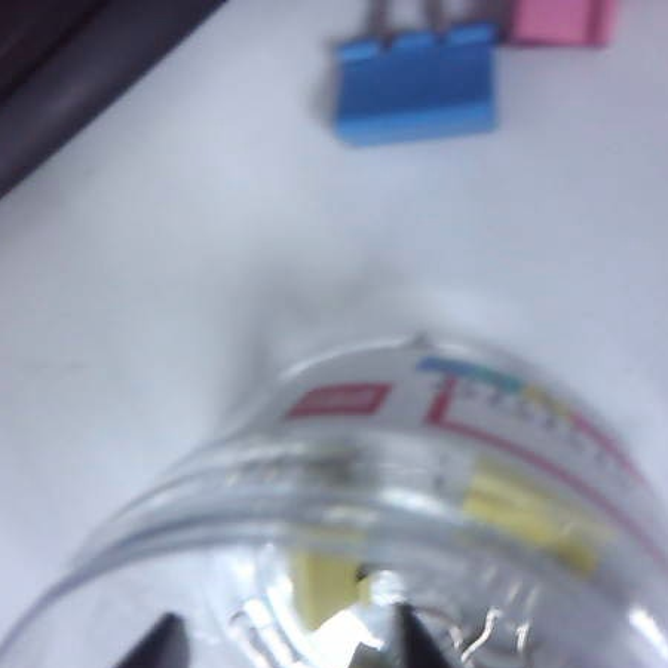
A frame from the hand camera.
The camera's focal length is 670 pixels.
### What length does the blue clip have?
1.0 inches

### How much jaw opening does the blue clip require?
0.6 inches

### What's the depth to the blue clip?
4.1 inches

